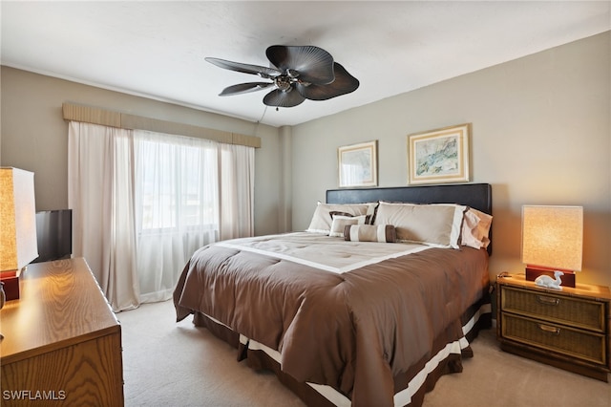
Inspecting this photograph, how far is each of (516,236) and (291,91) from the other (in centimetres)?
247

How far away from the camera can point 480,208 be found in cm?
274

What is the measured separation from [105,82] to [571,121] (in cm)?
453

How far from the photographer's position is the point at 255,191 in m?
4.63

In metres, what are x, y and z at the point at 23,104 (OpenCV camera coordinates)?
(-2.76, -0.97, 2.72)

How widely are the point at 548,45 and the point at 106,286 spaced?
4886 mm

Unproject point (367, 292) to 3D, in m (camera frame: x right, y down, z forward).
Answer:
(0.31, 0.45, 1.41)

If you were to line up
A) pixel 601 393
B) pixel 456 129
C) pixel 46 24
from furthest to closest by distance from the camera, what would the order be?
pixel 456 129
pixel 46 24
pixel 601 393

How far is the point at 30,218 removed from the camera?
118 cm

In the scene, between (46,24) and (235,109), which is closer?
(46,24)

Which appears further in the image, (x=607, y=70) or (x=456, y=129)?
(x=456, y=129)

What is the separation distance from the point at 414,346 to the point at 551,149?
7.26 feet

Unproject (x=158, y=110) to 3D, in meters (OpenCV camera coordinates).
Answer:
(-1.88, -1.19, 3.57)

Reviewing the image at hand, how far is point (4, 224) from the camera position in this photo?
3.12ft

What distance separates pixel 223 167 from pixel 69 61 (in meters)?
2.00

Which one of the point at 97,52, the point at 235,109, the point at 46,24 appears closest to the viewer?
the point at 46,24

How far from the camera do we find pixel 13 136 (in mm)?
2680

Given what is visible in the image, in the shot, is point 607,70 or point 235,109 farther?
point 235,109

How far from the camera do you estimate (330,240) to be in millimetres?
2904

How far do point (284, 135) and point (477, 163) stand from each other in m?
3.07

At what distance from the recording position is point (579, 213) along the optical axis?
6.61 ft

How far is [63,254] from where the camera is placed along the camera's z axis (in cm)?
246

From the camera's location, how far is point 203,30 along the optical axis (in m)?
2.14
